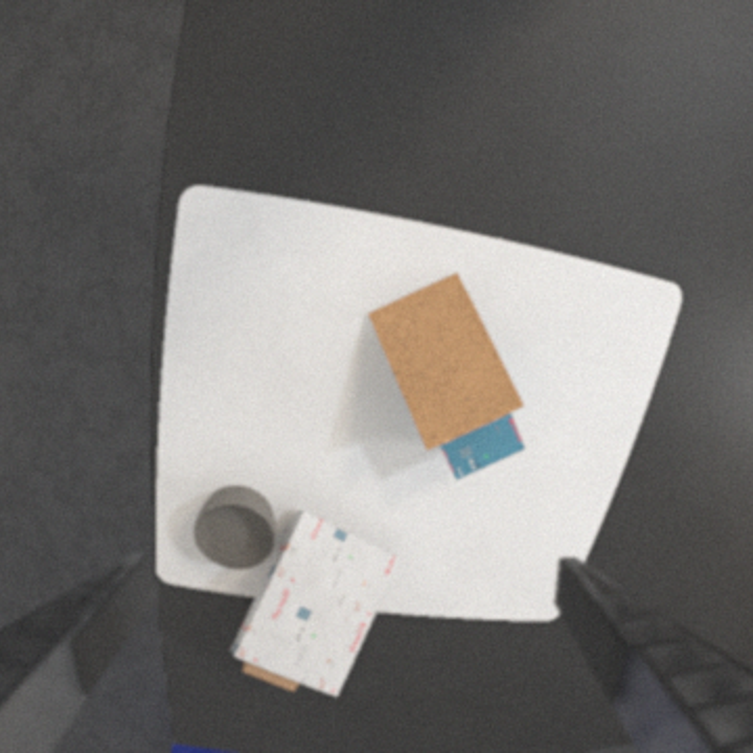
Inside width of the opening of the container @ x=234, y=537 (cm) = 7 cm
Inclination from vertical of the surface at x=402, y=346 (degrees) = 49 degrees
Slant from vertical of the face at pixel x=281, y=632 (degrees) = 53 degrees
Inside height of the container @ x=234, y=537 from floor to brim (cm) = 3 cm
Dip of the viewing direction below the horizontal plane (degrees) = 68 degrees
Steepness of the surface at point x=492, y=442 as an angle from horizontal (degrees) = 0 degrees
